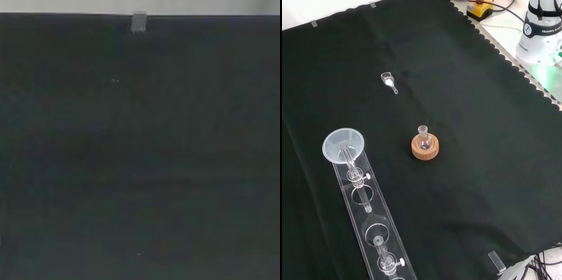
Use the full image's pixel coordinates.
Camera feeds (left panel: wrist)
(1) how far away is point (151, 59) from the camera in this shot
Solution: 0.972 m.
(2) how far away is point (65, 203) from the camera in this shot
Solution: 0.774 m.
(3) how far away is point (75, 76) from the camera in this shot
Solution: 0.948 m.
